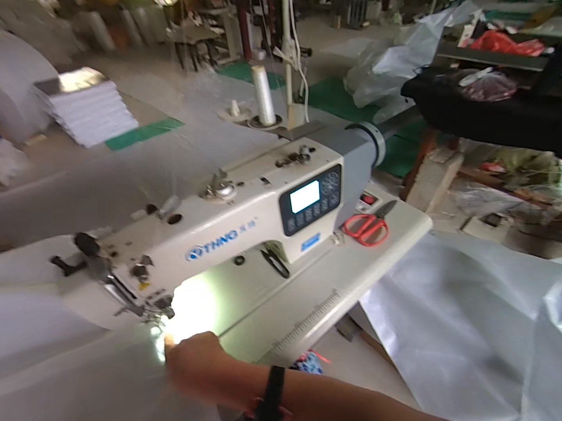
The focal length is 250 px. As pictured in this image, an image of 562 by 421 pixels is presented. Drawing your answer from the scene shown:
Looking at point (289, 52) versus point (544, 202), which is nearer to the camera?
point (289, 52)

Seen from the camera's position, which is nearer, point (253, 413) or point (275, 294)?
point (253, 413)

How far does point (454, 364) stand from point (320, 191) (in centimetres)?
57.7

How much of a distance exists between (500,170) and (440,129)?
0.684 m

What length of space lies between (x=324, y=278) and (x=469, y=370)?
1.444ft

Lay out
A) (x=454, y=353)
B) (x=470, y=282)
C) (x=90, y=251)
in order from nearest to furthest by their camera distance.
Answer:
(x=90, y=251) < (x=454, y=353) < (x=470, y=282)

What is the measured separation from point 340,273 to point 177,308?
34.5 cm

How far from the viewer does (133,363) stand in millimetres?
427

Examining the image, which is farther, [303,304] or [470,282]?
[470,282]

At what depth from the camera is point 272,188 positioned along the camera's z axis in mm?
396

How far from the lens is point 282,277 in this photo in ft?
1.730

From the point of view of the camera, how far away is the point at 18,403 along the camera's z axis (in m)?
0.367

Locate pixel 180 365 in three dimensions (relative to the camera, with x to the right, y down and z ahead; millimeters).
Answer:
(-153, 235, 371)

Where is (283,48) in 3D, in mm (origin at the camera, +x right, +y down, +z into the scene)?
(7, -431, 654)

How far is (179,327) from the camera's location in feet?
1.551

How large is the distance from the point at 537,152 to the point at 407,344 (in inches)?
57.40

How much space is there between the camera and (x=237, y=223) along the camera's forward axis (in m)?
0.383

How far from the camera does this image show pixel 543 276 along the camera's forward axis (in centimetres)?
60.1

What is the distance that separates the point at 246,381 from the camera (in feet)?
1.120

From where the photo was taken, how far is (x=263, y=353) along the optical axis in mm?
427

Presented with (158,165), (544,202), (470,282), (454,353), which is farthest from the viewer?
(158,165)

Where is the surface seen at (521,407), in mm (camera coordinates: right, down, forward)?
(515, 422, 524)

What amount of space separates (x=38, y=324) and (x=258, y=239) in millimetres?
407
